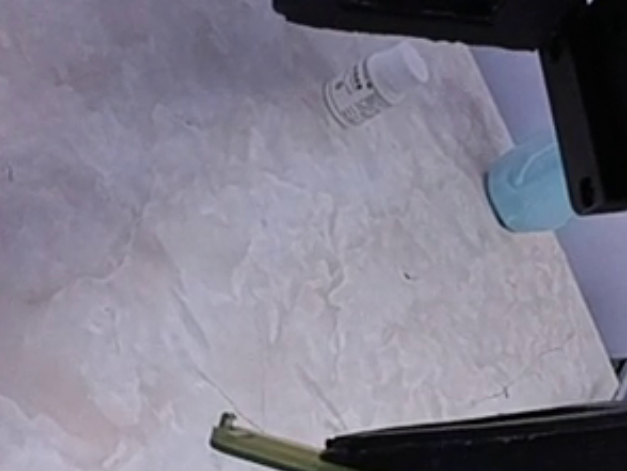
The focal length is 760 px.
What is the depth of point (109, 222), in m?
0.285
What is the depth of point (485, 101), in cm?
71.6
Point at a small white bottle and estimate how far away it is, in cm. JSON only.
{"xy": [393, 73], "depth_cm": 44.9}
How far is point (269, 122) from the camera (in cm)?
40.8
